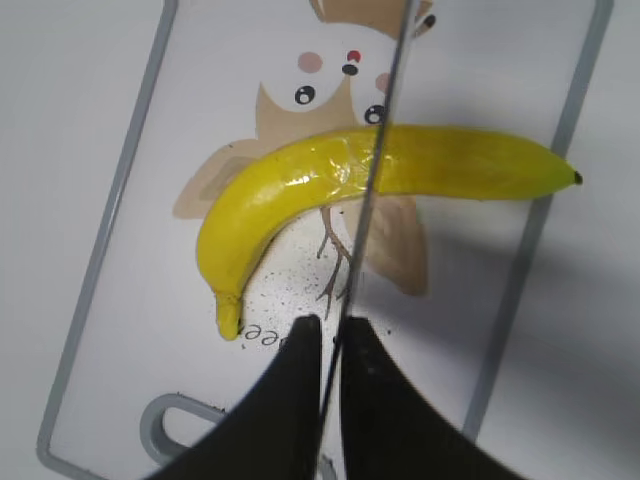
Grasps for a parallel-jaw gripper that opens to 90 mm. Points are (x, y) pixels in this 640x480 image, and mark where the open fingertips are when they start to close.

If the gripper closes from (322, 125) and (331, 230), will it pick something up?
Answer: Yes

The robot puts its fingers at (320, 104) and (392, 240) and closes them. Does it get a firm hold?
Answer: Yes

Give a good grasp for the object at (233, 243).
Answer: [[322, 121], [369, 223]]

